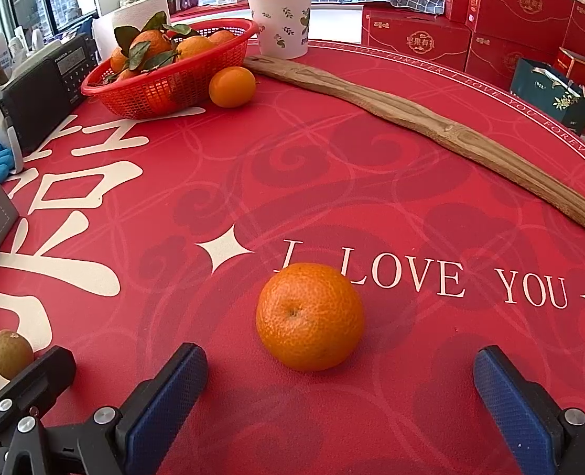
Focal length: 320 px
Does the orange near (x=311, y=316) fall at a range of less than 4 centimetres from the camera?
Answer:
no
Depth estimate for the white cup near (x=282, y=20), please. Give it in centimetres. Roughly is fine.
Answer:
roughly 26 centimetres
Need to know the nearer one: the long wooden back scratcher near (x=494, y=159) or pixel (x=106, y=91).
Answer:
the long wooden back scratcher near (x=494, y=159)
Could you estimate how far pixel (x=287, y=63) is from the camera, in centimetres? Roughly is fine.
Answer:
roughly 27 centimetres
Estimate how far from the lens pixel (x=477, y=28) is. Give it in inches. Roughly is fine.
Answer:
roughly 34 inches
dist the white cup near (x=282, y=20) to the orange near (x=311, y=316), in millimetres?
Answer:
roughly 289 millimetres
